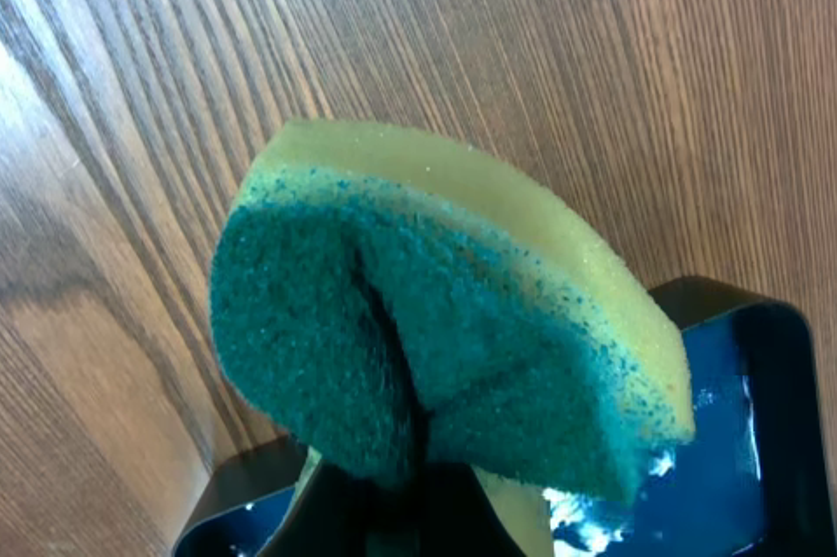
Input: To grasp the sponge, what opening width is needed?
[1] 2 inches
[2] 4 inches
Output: [1]
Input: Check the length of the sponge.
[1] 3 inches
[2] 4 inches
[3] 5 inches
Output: [1]
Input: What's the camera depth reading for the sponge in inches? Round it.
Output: 3 inches
